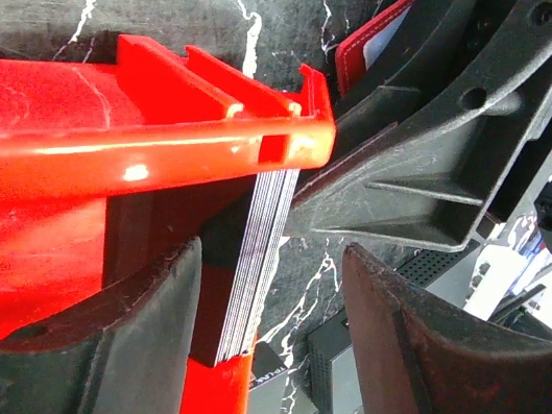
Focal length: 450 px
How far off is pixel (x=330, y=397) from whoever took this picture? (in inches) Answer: 12.9 inches.
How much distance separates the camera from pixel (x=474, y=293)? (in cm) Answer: 44.4 centimeters.
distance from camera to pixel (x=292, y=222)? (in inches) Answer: 6.2 inches.
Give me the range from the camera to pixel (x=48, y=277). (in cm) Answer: 15.3 centimeters.
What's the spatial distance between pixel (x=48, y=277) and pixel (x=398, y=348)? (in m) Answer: 0.123 meters.
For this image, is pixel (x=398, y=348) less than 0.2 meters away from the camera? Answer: Yes.
